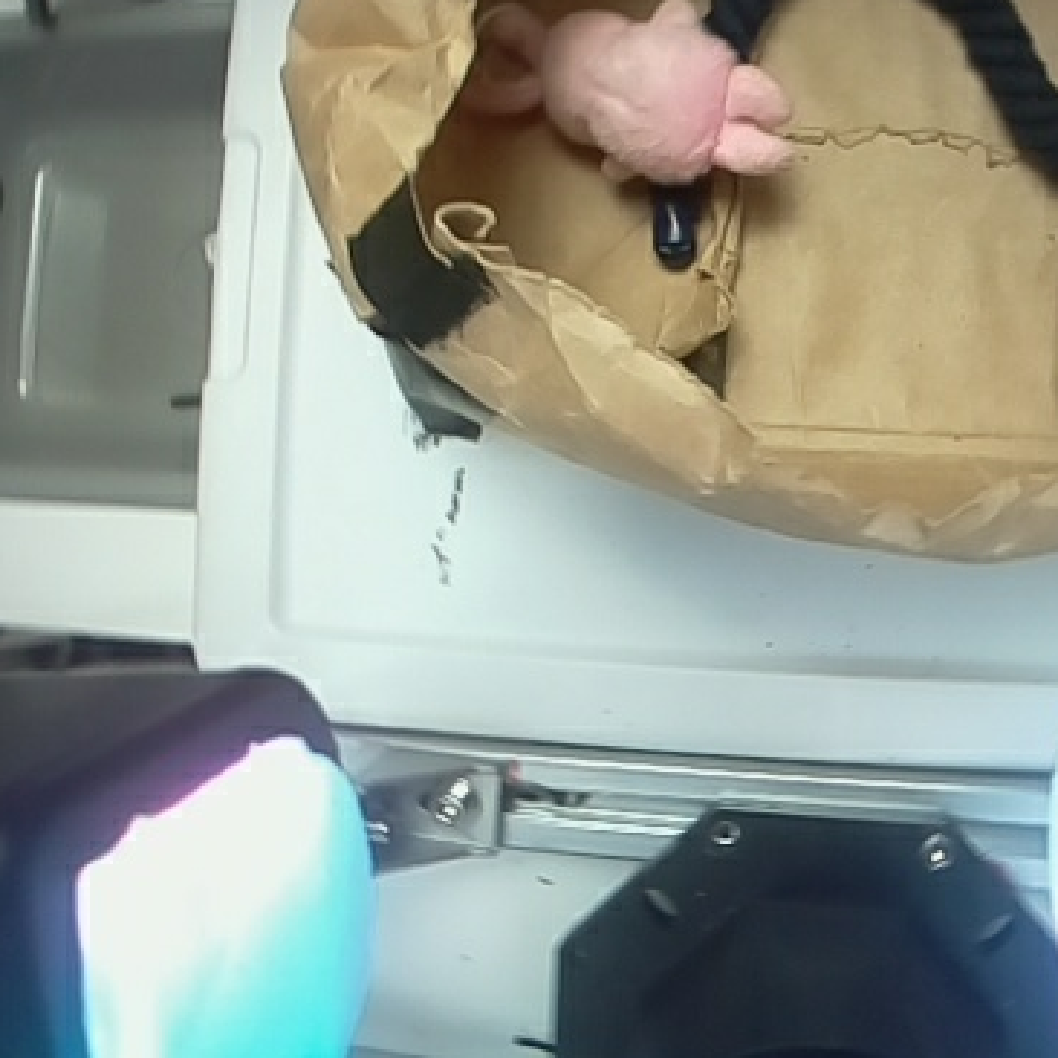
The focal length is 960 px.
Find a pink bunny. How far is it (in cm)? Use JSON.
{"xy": [651, 91], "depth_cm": 25.1}
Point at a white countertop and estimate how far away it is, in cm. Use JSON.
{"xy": [660, 611], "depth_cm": 29.0}
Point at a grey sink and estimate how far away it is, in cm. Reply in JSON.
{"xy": [36, 325], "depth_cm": 40.3}
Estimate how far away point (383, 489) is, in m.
0.303
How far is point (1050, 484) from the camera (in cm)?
15.3
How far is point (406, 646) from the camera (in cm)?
29.8
